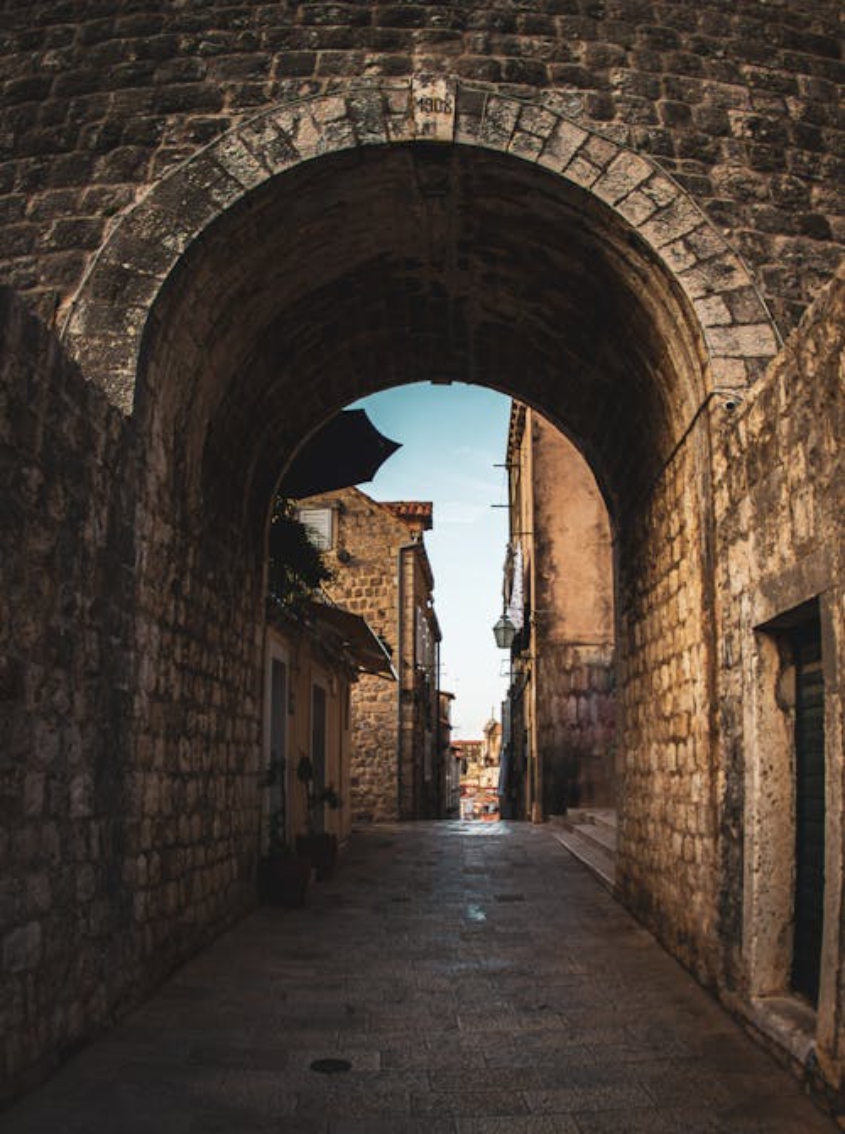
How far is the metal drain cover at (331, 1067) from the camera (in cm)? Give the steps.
Edges: (310, 1067), (352, 1065)
True size ≈ 17.1 cm
Size in pixels = √((352 - 310)² + (1067 - 1065)²) = 42 px
Focal length ≈ 1000 px
Distance = focal length · true size / size in pixels = 1000 · 17.1 / 42 = 407.1 cm
